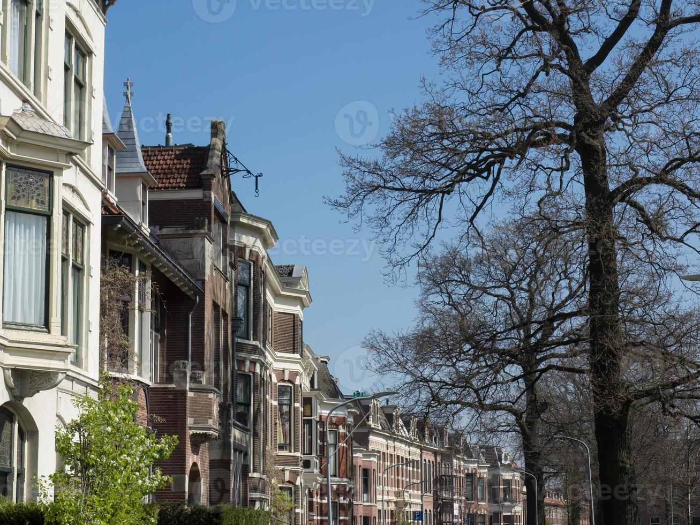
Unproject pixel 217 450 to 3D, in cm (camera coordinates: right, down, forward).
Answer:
(-414, 589, 2981)

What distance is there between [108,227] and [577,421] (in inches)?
724

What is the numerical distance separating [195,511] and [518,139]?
10610 mm

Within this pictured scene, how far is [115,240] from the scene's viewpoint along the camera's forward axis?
20.8 m

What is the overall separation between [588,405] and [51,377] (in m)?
20.2

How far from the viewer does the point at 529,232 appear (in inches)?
612

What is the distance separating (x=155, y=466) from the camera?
78.6 feet

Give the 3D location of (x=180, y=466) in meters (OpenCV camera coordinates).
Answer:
(-4.40, 5.30, 24.73)

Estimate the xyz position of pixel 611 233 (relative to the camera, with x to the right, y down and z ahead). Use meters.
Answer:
(3.78, -0.41, 13.79)

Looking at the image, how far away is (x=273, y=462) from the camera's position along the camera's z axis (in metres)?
39.6

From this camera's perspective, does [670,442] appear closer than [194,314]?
No

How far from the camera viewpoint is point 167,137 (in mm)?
37312

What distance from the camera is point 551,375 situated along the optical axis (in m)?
22.6

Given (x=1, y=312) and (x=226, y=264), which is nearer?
(x=1, y=312)

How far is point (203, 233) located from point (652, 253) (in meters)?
15.3

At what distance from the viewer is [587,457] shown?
44.6m

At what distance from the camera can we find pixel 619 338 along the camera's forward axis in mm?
13914

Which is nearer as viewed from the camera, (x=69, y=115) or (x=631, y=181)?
(x=631, y=181)

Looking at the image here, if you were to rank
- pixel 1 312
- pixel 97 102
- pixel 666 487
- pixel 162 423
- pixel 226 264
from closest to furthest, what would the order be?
pixel 1 312, pixel 97 102, pixel 162 423, pixel 226 264, pixel 666 487

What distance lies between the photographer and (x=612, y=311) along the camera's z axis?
1421 centimetres

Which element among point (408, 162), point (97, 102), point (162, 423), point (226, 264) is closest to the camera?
point (408, 162)

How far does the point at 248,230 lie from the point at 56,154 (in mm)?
22522

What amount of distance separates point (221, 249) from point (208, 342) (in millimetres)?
4041
